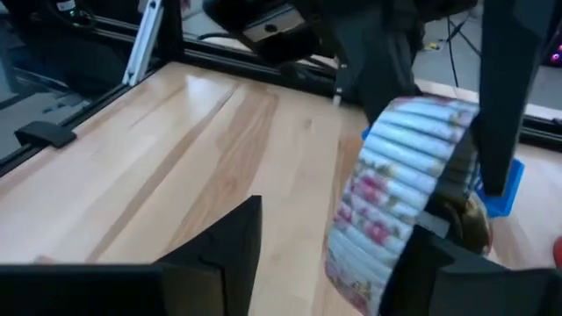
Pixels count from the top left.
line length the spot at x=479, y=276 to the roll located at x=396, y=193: 27 mm
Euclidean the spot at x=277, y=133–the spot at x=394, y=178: 325 mm
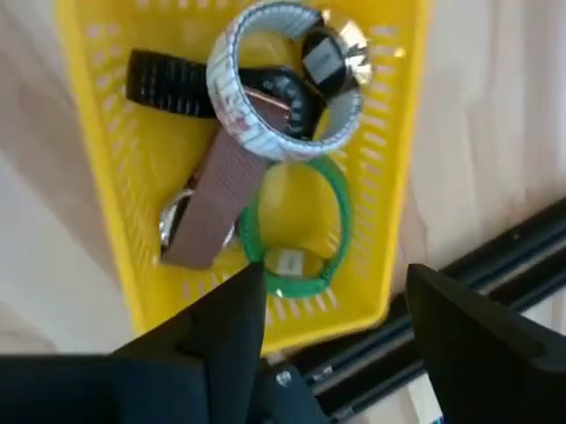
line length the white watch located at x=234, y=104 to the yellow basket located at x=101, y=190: 50 mm
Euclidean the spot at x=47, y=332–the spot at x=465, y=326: 204 mm
